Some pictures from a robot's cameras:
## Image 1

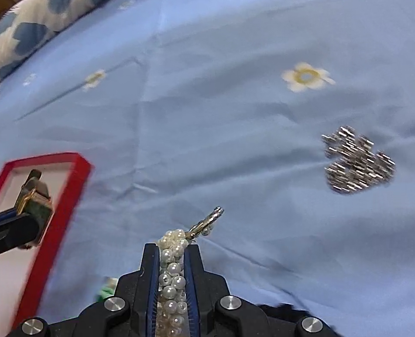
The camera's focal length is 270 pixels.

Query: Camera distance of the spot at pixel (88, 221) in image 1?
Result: About 25.1 cm from the camera.
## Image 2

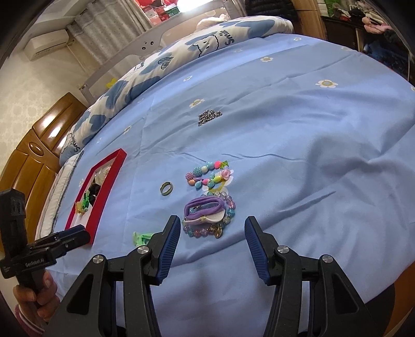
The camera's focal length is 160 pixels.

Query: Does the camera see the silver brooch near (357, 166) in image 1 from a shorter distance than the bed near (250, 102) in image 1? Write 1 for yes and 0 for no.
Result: 1
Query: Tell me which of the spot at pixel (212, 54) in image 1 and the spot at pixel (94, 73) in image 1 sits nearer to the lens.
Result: It looks like the spot at pixel (212, 54) in image 1 is nearer.
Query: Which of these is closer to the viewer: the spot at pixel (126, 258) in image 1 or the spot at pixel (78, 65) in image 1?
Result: Pretty sure it's the spot at pixel (126, 258) in image 1.
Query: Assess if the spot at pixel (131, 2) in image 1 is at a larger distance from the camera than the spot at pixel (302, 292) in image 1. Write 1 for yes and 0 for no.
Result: 1
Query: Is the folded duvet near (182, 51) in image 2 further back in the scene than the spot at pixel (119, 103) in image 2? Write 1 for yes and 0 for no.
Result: 0
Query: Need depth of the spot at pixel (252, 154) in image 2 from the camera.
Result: About 20.8 cm.
